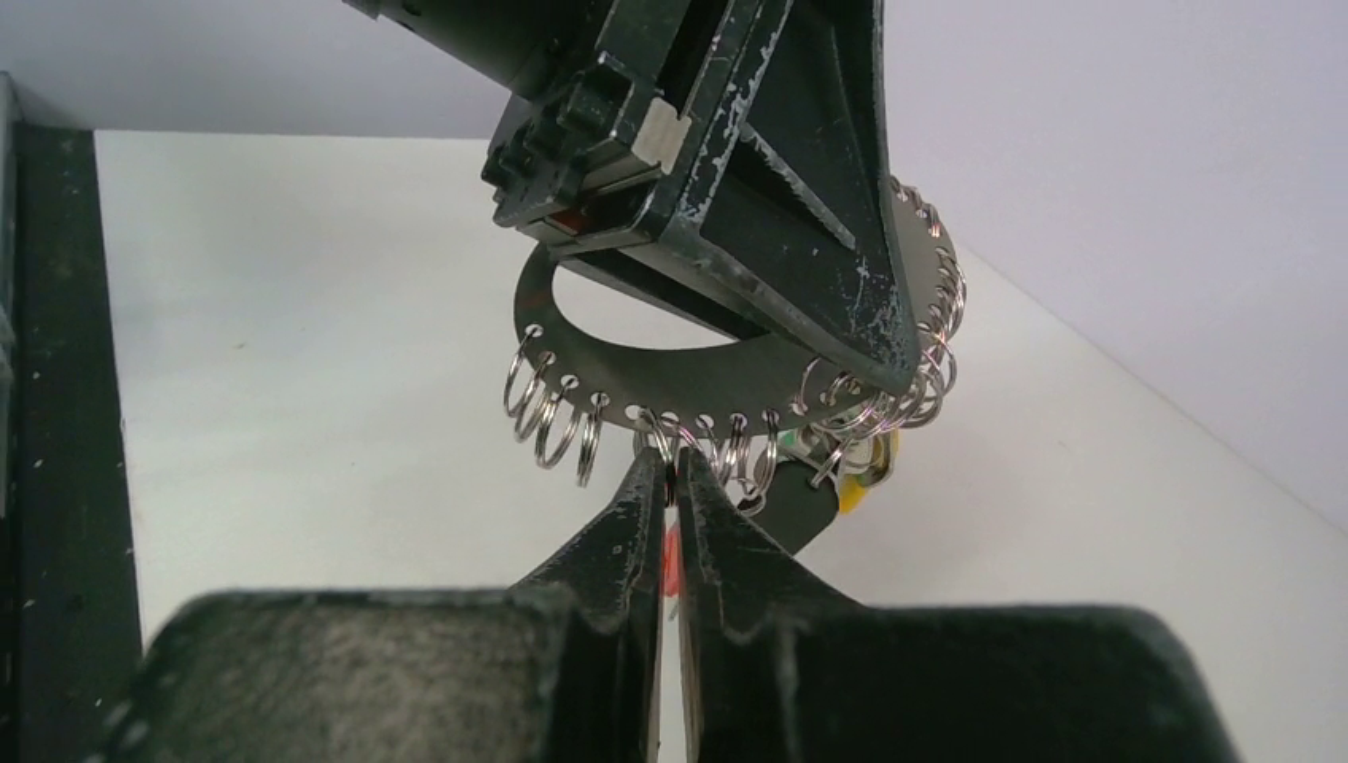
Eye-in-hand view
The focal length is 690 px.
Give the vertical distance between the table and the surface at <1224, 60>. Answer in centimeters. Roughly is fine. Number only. 23
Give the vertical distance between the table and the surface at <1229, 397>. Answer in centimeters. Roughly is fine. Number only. 3
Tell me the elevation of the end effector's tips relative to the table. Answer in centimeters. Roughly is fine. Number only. 16
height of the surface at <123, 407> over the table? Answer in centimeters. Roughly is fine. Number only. 0
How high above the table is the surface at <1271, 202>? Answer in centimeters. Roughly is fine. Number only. 16
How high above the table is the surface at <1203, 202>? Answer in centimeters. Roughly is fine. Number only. 14
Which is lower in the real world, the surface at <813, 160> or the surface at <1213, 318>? surface at <1213, 318>
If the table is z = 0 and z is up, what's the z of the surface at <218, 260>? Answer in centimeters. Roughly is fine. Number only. 0
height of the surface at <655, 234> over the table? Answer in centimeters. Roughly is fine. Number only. 21
